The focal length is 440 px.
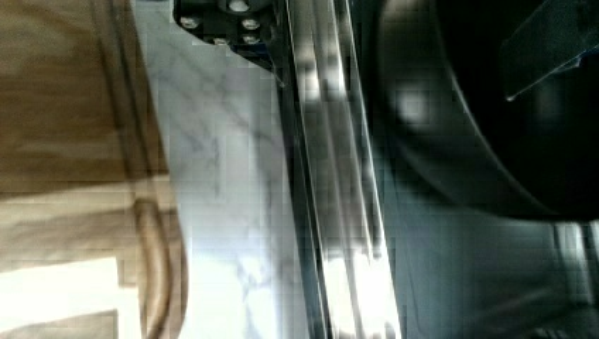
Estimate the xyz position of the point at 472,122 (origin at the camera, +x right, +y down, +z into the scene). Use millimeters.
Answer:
(59, -15, 156)

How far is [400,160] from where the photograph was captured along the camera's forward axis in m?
0.217

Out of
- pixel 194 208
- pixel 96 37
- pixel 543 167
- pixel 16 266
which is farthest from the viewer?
pixel 543 167

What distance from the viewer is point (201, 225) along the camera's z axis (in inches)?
7.65

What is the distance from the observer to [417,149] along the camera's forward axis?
18.9 cm

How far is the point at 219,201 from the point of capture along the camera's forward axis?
20.1 centimetres

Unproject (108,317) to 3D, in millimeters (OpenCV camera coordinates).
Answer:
(-70, 54, 154)

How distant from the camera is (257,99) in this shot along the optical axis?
0.725 ft

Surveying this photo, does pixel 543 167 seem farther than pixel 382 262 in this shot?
Yes

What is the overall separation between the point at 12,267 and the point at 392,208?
0.157m

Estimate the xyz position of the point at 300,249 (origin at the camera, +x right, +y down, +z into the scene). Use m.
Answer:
(-0.003, 0.036, 0.187)

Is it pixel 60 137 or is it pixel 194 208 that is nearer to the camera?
pixel 60 137

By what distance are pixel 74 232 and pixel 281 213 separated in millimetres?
94

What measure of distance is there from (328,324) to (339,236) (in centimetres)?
3.6

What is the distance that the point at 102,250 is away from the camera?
0.157m

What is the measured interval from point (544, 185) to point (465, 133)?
0.309ft

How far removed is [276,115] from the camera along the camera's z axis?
0.225 meters

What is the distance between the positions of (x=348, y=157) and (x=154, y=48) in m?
0.100

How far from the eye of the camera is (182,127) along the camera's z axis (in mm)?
198

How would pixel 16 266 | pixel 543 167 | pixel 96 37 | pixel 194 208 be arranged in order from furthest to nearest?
pixel 543 167, pixel 194 208, pixel 96 37, pixel 16 266

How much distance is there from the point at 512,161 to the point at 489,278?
6.8cm

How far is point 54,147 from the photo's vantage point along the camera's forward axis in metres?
0.154

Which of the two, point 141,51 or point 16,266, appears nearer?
point 16,266
